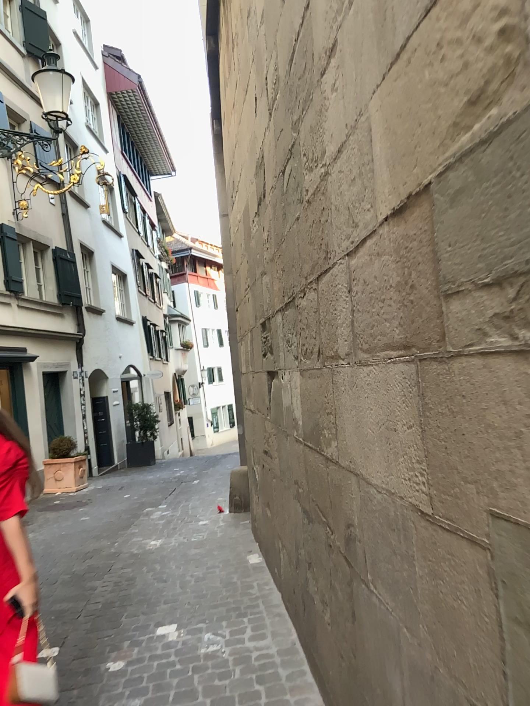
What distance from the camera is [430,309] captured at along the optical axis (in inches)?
41.3

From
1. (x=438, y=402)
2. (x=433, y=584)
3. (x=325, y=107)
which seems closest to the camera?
(x=438, y=402)

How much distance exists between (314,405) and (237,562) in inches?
101

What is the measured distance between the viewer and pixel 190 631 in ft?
10.3

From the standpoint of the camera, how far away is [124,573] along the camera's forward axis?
14.2ft

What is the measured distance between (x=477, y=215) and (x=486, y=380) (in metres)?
0.24

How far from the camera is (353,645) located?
1769mm

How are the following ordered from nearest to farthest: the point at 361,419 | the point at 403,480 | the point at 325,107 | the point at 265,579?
1. the point at 403,480
2. the point at 361,419
3. the point at 325,107
4. the point at 265,579

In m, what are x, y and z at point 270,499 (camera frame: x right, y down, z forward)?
(0.04, 0.95, 3.65)

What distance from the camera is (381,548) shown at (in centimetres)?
144

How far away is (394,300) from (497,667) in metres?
0.68

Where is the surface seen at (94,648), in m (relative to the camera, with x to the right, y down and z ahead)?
(-0.91, 1.62, 3.16)

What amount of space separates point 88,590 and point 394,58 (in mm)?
3991

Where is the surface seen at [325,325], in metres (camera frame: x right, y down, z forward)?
(0.19, -0.06, 1.85)

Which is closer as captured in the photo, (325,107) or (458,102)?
(458,102)

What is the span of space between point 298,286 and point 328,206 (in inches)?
23.0

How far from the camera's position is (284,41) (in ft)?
7.73

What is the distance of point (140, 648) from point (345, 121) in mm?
2771

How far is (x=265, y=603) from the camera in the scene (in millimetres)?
3398

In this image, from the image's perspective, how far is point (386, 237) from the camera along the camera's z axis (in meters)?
1.25

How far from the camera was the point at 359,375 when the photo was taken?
1519mm

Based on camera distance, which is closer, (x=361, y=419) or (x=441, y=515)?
(x=441, y=515)
